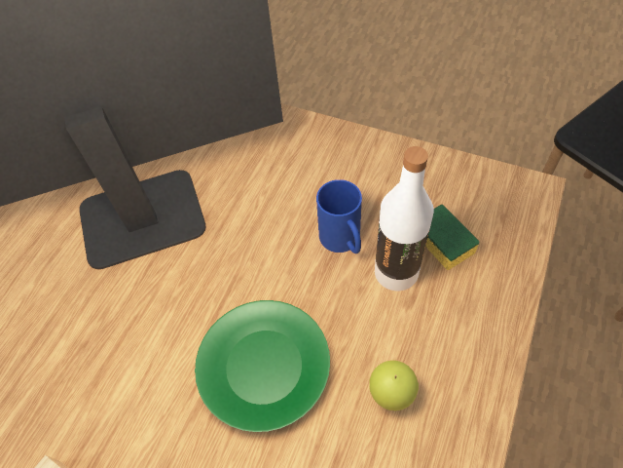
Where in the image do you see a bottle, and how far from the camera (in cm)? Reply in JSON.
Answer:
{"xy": [404, 225], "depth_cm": 75.2}

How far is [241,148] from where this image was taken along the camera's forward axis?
1.106 m

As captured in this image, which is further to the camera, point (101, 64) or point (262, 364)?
point (262, 364)

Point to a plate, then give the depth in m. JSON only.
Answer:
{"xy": [262, 366], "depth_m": 0.847}

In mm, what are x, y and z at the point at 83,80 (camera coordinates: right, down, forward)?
(-317, -213, 746)

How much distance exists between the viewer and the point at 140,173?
1084 mm

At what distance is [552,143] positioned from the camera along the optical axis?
196.6 centimetres

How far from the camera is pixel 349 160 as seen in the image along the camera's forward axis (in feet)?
3.525

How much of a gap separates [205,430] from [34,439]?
0.849ft

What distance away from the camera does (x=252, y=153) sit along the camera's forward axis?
1097 millimetres

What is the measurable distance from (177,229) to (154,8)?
0.410m

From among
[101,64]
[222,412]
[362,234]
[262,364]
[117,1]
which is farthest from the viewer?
[362,234]

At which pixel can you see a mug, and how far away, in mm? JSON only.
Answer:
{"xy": [340, 225], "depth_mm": 886}

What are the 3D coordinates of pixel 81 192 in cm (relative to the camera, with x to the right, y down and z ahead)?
(-45.6, -8.2, 106.4)

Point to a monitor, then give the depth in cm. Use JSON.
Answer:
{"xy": [128, 106], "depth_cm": 80.6}

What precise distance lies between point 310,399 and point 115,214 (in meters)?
0.512

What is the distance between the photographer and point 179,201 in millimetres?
1027

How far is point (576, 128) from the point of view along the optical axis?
139.1 centimetres

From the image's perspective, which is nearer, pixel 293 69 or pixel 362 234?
pixel 362 234

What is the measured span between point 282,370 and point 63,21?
0.573m

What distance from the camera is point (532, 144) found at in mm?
1968
